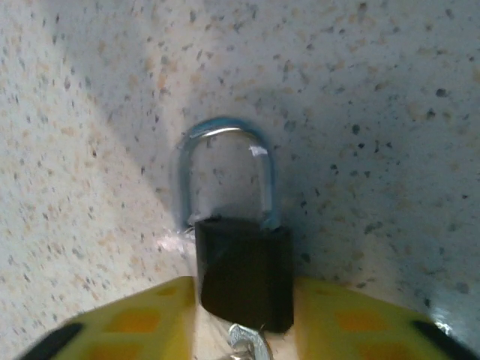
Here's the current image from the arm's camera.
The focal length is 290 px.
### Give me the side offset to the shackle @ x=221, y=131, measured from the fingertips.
0.3 in to the left

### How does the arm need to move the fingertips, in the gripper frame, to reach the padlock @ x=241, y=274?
0.0 in to the left, 0.4 in up, 0.1 in back

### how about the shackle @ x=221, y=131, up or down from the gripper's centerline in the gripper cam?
up

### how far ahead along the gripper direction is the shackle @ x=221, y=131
0.8 in

